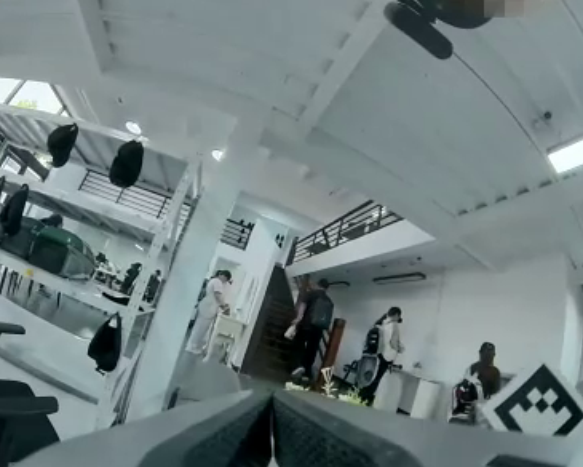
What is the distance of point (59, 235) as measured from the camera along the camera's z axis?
971 mm

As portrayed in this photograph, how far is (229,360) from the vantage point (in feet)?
10.591

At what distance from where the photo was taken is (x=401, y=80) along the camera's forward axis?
1.473 metres

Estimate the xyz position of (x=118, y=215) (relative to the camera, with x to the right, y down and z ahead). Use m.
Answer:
(-0.827, -0.112, 1.003)

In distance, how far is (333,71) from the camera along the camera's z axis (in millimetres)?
1510

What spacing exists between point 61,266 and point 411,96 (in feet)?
7.887

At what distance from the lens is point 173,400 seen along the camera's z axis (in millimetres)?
1101

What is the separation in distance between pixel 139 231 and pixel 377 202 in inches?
80.26

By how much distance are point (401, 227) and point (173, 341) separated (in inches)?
122.43

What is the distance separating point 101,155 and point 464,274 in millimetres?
4433

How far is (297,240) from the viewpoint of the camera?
19.953 feet

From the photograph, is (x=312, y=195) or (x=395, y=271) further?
(x=312, y=195)

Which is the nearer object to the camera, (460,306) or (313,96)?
(313,96)

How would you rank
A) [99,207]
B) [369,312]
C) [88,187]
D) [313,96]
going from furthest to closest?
[88,187] → [369,312] → [313,96] → [99,207]

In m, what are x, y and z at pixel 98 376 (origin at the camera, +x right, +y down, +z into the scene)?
(-0.966, 0.696, 0.847)

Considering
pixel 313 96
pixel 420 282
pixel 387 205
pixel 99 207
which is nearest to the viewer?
pixel 99 207

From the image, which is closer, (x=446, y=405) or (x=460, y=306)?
(x=446, y=405)

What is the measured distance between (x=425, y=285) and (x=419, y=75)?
327.9 centimetres

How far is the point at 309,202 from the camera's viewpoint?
232.99 inches

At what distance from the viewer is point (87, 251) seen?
3.588ft

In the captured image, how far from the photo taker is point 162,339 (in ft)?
4.220

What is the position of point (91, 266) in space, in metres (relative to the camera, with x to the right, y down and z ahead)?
(-1.162, 0.158, 1.125)

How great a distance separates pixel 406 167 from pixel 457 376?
2693 mm
